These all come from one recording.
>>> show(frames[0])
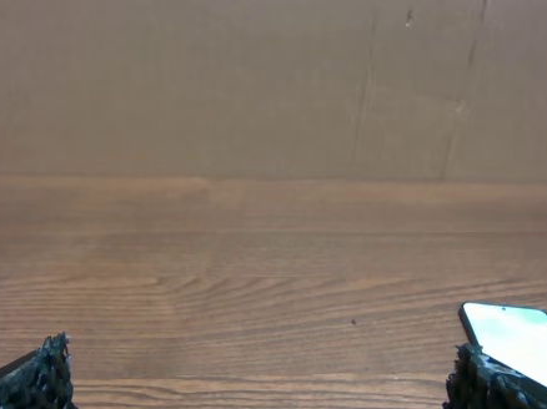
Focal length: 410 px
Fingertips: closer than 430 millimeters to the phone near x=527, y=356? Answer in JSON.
{"value": true}
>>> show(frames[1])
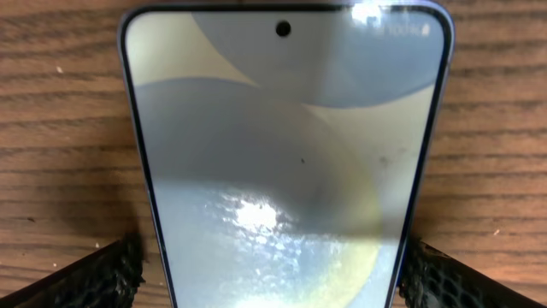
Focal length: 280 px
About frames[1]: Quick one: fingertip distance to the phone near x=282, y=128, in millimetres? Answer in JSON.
{"value_mm": 45}
